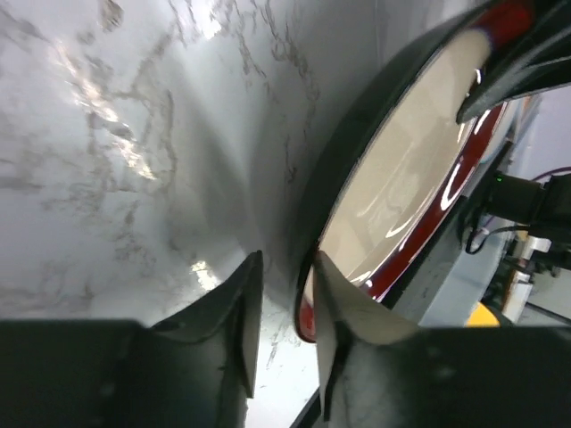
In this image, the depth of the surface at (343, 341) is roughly 2.4 inches.
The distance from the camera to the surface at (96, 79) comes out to 3.7 inches.
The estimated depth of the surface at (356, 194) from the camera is 8.4 inches.
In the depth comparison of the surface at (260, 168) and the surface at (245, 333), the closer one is the surface at (245, 333).
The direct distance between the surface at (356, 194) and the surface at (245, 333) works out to 5.4 inches.
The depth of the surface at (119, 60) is 3.8 inches.
